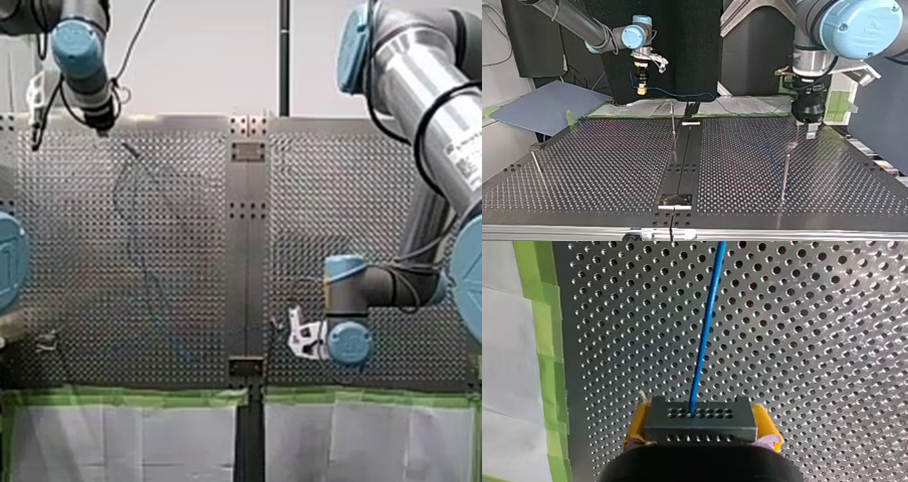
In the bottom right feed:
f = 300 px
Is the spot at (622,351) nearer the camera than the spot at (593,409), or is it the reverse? the spot at (622,351)
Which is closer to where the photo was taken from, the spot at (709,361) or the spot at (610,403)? the spot at (709,361)
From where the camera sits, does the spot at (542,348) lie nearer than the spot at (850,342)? no
